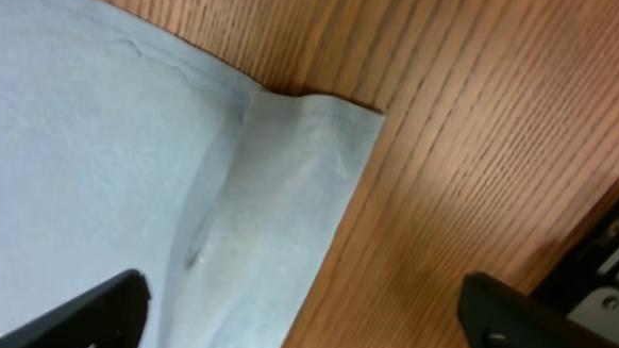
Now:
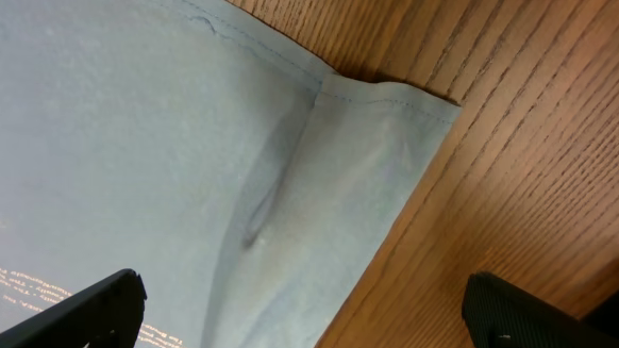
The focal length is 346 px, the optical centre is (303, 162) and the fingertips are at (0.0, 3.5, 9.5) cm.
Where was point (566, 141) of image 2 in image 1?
[483, 141]
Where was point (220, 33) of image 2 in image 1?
[146, 55]
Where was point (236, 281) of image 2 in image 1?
[182, 302]
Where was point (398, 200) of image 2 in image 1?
[338, 208]
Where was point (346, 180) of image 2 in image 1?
[284, 192]
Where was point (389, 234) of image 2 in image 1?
[333, 241]
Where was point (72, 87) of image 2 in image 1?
out of view
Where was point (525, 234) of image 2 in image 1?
[459, 231]
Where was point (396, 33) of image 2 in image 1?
[317, 49]
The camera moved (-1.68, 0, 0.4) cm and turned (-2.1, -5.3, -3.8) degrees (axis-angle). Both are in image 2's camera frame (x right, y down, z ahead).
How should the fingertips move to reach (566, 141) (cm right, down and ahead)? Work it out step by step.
In image 1: (483, 141)
Lens distortion: small
With the camera's turn undone = (483, 141) rotated by (2.1, 5.3, 3.8) degrees = (528, 141)
Shift in x = 528 - 566 = -38 px
Pixels from centre = 528 - 303 = 225 px
Depth = (focal length * move right - pixels from centre * move ahead) / shift = (346 * (-1.68) - 225 * 0.4) / (-38) = (-581.28 - 90) / (-38) = -671.28 / (-38) = 17.7 cm
Right of the camera = (x - centre x) * depth / focal length = (566 - 303) * 17.7 / 346 = 13.5 cm
Down from the camera = (y - centre y) * depth / focal length = (141 - 162) * 17.7 / 346 = -1.1 cm
From the fingertips = (right, down, depth) - fingertips = (13.5, -1.1, 17.7) - (0.0, 3.5, 9.5) = (13.5, -4.6, 8.2) cm
Is that point where the fingertips would close? no
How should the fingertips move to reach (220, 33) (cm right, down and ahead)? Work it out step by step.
In image 1: (146, 55)
Lens distortion: small
With the camera's turn undone = (146, 55) rotated by (2.1, 5.3, 3.8) degrees = (189, 36)
Shift in x = 189 - 220 = -31 px
Pixels from centre = 189 - 303 = -114 px
Depth = (focal length * move right - pixels from centre * move ahead) / shift = (346 * (-1.68) - (-114) * 0.4) / (-31) = (-581.28 - (-45.6)) / (-31) = -535.68 / (-31) = 17.3 cm
Right of the camera = (x - centre x) * depth / focal length = (220 - 303) * 17.3 / 346 = -4.2 cm
Down from the camera = (y - centre y) * depth / focal length = (33 - 162) * 17.3 / 346 = -6.5 cm
From the fingertips = (right, down, depth) - fingertips = (-4.2, -6.5, 17.3) - (0.0, 3.5, 9.5) = (-4.2, -10.0, 7.8) cm
Is that point where the fingertips would close? no
